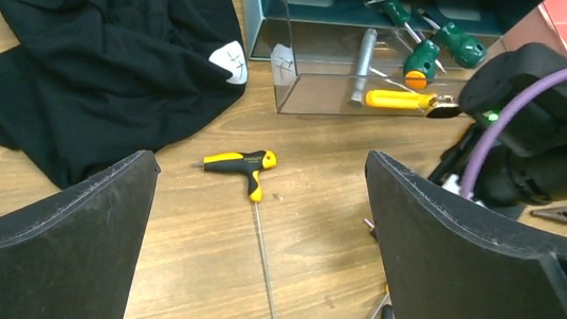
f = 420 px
The distance from the fingertips to the T-handled driver at (242, 160) is 0.294 m.
Counting only the direction the gripper points, the black cloth at (94, 71) is ahead of the jaw tips by 0.203 m.
The black cloth at (94, 71) lies to the gripper's left.
